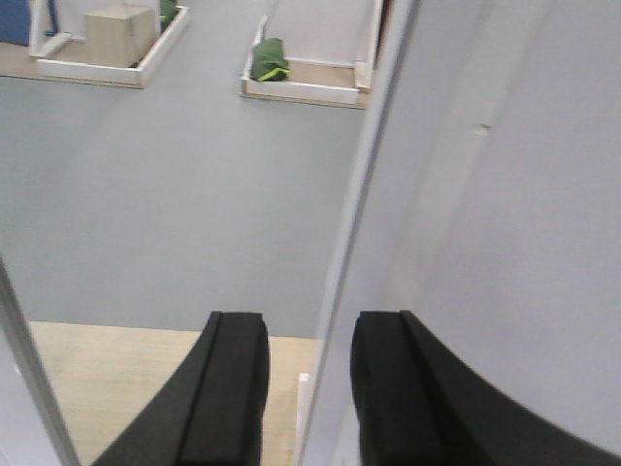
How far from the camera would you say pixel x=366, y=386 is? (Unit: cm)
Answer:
9.4cm.
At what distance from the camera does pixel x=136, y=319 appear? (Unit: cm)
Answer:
137.2cm.
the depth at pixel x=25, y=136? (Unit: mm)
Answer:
2059mm.
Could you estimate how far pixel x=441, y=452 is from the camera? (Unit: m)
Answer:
0.075m.
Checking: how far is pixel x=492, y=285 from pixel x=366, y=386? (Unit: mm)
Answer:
307mm.
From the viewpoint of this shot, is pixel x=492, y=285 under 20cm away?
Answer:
No.
